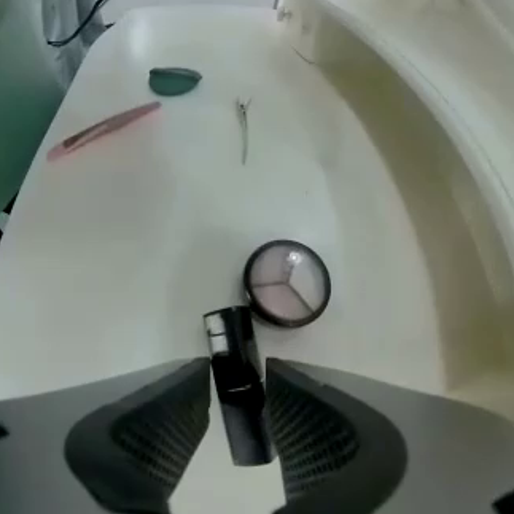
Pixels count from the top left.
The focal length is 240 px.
Does the round compact surpass 90 millimetres in width?
nope
Which is further off, the round compact or the black tube?
the round compact
What's the range from the camera to the pink pencil?
186 millimetres
